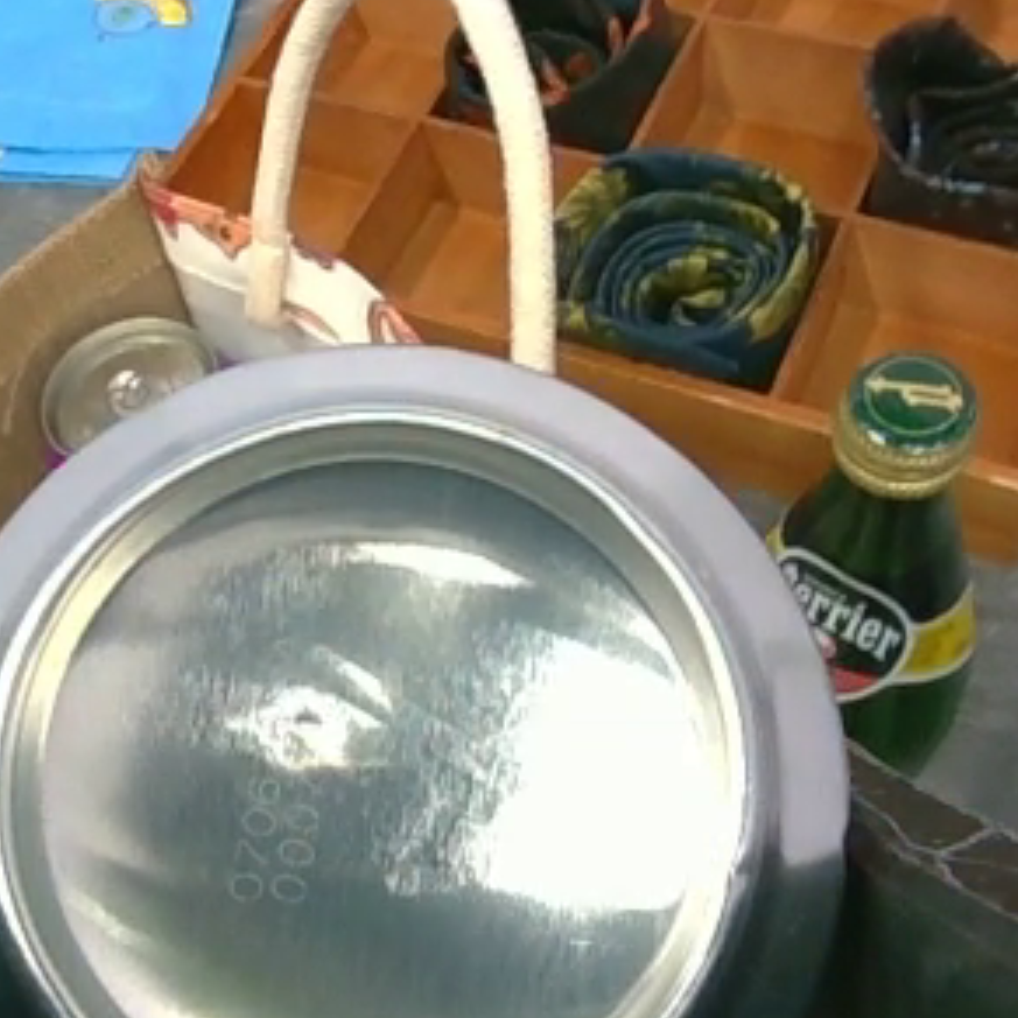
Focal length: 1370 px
Depth to the green Perrier bottle, please.
It's roughly 30.1 cm from the lens.
Before I do anything, I need to know how wide the green cap is.
2.5 cm or so.
Camera distance of the green cap?
About 27.0 cm.
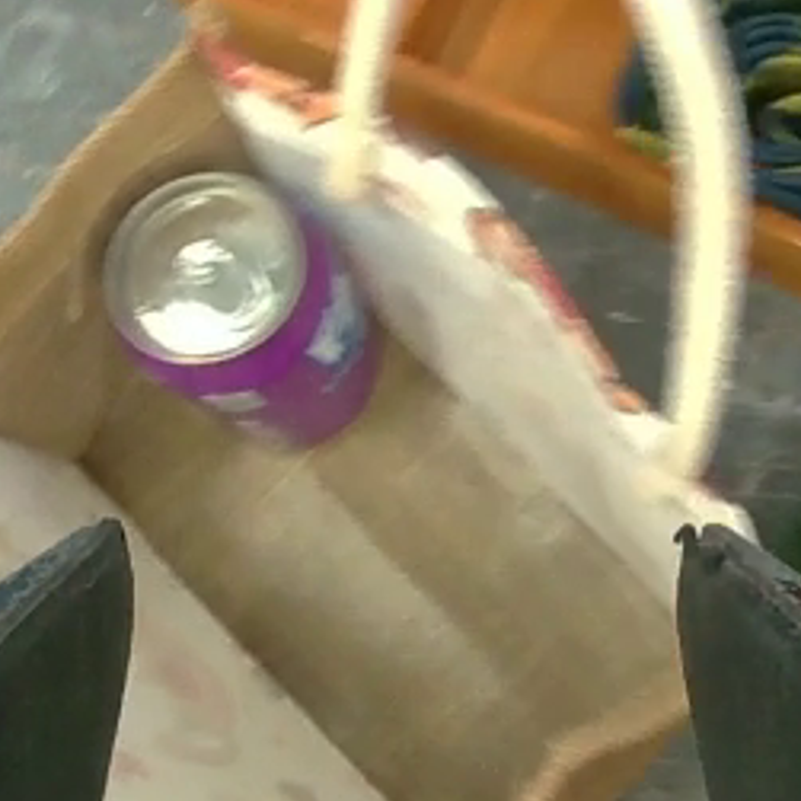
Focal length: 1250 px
Depth to the purple Fanta can at [234, 295], please.
It's roughly 33.5 cm from the lens.
Before I do anything, I need to know how wide the purple Fanta can at [234, 295] is.
6.0 cm or so.
Camera distance of the bag at [403, 649]?
About 42.2 cm.
